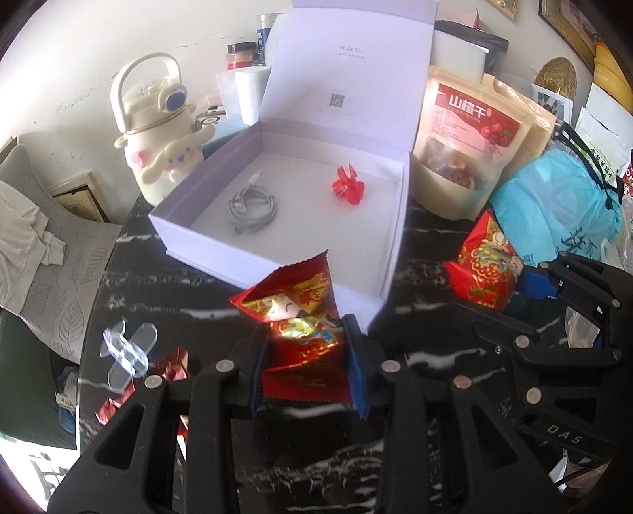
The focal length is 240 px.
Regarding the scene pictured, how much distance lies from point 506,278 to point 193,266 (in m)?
0.26

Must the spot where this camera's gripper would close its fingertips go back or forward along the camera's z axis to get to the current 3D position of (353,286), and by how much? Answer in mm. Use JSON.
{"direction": "forward", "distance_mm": 91}

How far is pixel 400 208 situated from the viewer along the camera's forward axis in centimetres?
23.0

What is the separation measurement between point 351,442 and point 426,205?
282 mm

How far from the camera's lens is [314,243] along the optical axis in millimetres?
250

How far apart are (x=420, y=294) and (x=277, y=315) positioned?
0.578 ft

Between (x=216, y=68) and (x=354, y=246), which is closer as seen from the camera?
(x=354, y=246)

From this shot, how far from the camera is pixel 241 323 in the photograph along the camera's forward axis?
0.653 ft

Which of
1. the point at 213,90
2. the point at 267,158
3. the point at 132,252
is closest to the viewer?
the point at 132,252

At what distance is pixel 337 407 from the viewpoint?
6.26 inches

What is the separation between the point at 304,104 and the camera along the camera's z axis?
29.3cm

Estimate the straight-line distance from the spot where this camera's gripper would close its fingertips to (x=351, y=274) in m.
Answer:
0.11

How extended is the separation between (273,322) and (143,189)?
27.1 cm

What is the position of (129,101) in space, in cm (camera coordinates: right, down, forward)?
(-19.0, -16.3, 16.6)

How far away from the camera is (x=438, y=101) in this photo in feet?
0.68

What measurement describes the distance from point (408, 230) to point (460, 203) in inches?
3.25

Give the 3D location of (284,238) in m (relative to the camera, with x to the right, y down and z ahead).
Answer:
(-0.025, -0.016, 0.253)

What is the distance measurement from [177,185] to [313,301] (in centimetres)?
22.2

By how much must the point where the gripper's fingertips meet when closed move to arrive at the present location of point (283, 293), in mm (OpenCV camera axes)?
(-11, -17, -24)

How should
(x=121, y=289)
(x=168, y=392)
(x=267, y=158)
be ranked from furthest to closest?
1. (x=267, y=158)
2. (x=121, y=289)
3. (x=168, y=392)

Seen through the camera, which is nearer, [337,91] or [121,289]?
[121,289]

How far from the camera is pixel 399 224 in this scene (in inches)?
7.99

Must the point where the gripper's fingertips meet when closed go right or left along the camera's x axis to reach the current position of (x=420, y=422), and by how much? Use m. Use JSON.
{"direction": "right", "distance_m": 0.031}

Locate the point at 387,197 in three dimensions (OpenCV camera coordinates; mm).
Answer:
(102, -73, 297)

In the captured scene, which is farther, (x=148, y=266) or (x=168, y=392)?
(x=148, y=266)

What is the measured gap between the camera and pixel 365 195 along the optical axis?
0.30 meters

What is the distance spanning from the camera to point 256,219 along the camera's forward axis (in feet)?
0.83
